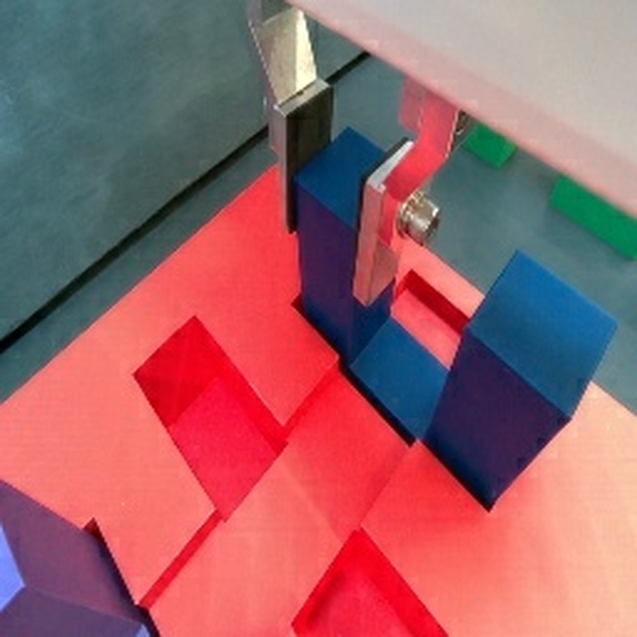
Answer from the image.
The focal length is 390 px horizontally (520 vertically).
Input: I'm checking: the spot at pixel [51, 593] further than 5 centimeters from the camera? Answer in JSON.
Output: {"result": true}
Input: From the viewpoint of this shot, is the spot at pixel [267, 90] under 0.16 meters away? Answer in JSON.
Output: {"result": true}
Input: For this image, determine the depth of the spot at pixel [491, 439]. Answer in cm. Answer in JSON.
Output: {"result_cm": 12.7}
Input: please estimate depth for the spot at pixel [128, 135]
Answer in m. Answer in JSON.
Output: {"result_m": 0.273}
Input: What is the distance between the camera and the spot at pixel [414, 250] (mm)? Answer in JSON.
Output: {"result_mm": 194}
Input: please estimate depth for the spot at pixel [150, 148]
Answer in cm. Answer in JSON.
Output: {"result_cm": 28.1}
